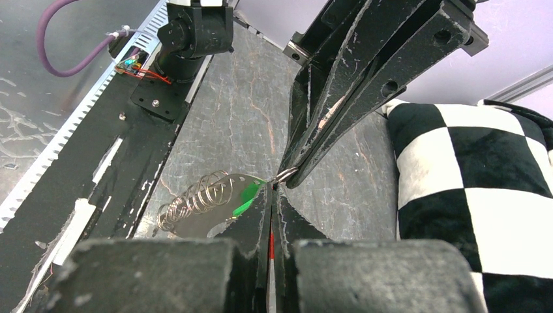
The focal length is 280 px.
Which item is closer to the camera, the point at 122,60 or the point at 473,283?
the point at 473,283

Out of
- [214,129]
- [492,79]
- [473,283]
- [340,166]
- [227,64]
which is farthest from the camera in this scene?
[492,79]

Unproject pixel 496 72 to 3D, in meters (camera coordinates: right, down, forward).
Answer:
(0.572, -0.219, 0.721)

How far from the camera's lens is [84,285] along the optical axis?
30 mm

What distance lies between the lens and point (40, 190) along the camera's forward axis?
1.028 ft

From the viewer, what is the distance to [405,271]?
0.031m

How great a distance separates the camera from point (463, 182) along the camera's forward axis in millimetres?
525

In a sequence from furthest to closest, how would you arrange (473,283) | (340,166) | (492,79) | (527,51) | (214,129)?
(492,79), (527,51), (340,166), (214,129), (473,283)

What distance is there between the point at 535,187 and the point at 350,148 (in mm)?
339

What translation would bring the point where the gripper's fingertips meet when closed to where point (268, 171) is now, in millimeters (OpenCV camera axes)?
(-10, 8, 352)

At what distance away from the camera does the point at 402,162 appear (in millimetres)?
673

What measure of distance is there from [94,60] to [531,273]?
740mm

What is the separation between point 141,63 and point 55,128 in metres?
0.164

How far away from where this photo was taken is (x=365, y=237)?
1.840 ft

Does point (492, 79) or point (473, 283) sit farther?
point (492, 79)

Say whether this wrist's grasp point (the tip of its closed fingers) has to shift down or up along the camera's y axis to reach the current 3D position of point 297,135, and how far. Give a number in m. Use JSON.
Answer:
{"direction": "up", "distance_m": 0.031}

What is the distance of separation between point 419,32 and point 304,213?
1.329ft

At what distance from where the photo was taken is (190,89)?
0.486 meters

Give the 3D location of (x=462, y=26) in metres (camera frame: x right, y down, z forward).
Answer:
(0.085, -0.060, 0.127)

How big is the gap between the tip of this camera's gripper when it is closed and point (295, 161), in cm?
2.5

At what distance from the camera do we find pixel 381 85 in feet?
0.486

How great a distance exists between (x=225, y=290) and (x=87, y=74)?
0.469 metres

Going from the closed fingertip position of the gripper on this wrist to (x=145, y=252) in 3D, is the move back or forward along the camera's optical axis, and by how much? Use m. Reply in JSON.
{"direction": "back", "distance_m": 0.117}

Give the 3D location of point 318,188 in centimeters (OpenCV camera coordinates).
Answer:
(8.4, 6.0, 54.9)

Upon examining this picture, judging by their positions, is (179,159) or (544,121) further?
(544,121)

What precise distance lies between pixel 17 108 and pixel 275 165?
0.365 m

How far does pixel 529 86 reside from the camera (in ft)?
2.341
